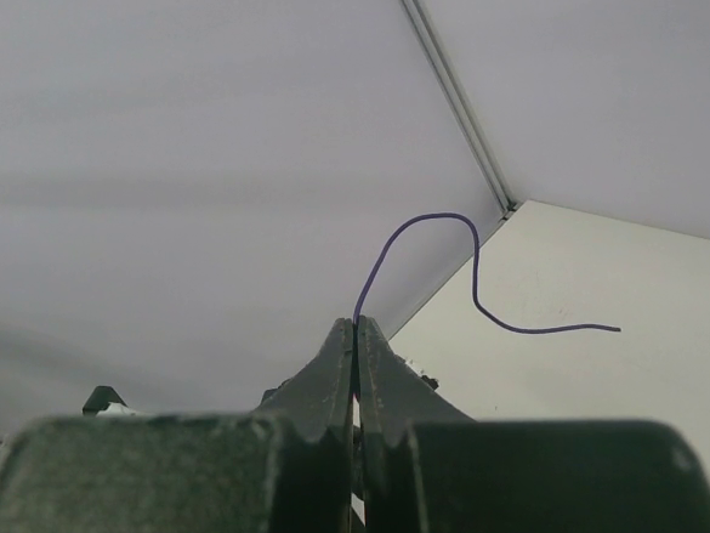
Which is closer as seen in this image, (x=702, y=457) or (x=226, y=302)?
(x=702, y=457)

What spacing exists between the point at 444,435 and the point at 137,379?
35.79 inches

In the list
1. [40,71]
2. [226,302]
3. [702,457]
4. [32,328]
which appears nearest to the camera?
[702,457]

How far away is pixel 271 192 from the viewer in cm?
85.0

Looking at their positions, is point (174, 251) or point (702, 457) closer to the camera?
point (702, 457)

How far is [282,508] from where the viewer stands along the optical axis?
0.033 metres

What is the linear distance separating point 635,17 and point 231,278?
72.1 cm

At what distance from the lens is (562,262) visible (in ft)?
2.903

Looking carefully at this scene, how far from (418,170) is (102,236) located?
1.972 feet

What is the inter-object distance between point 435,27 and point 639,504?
97.8cm

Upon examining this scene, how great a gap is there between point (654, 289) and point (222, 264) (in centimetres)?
72.1

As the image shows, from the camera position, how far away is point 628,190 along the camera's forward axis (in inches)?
31.78

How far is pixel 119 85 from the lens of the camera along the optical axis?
690mm

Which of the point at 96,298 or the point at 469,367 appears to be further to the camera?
the point at 469,367

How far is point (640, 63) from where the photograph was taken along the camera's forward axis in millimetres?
626

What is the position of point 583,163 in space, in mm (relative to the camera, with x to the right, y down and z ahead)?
(410, -186, 843)

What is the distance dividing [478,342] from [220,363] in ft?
1.592

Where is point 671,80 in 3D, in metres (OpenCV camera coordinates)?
(0.414, -0.243, 0.610)

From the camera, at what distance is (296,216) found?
888 mm

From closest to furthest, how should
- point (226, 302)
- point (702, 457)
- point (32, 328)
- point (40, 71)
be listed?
point (702, 457) → point (40, 71) → point (32, 328) → point (226, 302)

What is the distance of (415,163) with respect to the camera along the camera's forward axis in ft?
3.219

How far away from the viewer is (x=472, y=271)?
3.255 ft

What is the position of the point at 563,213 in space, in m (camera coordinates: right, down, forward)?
(0.433, -0.111, 0.975)
